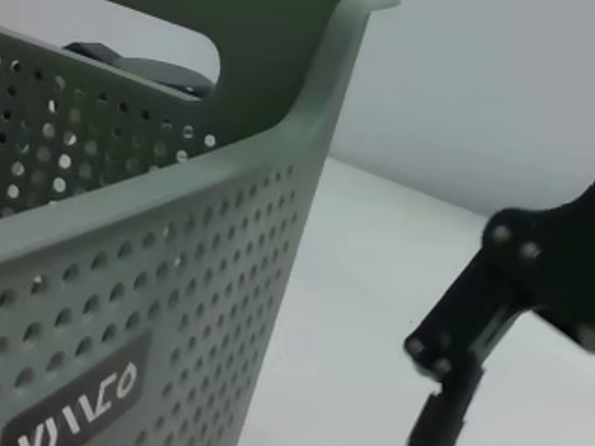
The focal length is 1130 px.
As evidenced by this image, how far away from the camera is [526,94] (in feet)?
2.80

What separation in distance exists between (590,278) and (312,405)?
0.21 metres

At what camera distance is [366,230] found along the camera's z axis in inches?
29.81

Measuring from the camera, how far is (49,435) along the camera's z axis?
0.805 ft

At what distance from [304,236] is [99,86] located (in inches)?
11.32

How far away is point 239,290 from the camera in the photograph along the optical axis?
334 millimetres

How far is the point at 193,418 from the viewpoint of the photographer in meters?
0.34

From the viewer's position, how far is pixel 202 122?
1.405 feet

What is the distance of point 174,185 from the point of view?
24.5 centimetres

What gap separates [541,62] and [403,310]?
291mm

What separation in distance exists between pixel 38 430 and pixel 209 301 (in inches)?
3.10

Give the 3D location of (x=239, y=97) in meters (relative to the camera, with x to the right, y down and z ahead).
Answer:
(-0.021, -0.047, 0.420)

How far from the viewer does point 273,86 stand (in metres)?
0.41

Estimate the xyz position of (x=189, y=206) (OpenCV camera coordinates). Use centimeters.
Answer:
(-2.6, -0.4, 26.8)

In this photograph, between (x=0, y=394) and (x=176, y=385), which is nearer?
(x=0, y=394)

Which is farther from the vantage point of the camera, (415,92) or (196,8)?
(415,92)

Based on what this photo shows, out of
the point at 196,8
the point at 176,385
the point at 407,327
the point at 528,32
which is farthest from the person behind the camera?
the point at 528,32

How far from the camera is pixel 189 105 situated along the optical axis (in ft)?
1.41

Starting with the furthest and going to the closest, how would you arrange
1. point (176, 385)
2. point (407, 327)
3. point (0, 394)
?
point (407, 327) → point (176, 385) → point (0, 394)

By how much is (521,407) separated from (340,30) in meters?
0.30

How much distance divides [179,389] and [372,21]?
2.008 ft

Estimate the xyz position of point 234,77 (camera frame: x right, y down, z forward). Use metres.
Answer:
(-0.024, -0.054, 0.419)

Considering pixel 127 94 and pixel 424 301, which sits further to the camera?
pixel 424 301
